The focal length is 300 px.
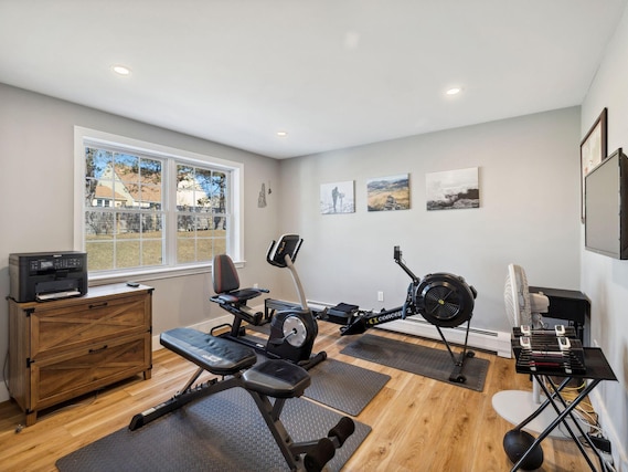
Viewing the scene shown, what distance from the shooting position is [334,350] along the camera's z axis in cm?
339

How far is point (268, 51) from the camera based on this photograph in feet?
6.64

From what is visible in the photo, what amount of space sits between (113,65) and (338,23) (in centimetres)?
165

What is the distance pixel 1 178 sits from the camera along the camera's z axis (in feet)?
7.74

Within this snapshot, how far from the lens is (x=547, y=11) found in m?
1.69

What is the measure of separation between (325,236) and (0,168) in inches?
140

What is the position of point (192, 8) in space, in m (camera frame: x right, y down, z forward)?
(-0.66, -1.23, 1.61)

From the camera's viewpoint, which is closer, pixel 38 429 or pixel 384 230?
pixel 38 429

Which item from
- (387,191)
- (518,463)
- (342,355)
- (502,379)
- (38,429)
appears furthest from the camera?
(387,191)

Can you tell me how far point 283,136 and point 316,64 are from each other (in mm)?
1687

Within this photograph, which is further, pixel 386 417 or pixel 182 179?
pixel 182 179

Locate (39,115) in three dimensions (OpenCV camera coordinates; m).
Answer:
(-2.38, -1.04, 2.55)

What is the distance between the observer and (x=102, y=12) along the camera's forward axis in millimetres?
1638

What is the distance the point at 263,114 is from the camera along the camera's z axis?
311 cm

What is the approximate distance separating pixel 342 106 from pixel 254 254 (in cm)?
263

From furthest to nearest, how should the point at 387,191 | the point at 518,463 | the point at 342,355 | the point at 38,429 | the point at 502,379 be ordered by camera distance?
the point at 387,191
the point at 342,355
the point at 502,379
the point at 38,429
the point at 518,463

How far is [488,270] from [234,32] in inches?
132

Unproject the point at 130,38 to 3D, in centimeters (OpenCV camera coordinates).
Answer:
(-115, -124, 185)

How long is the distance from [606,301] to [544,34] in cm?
180

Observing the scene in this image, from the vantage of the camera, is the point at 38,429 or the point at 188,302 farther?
the point at 188,302

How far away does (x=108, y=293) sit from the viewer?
8.17 ft

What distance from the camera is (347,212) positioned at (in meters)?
4.42

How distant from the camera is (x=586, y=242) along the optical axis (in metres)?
2.11
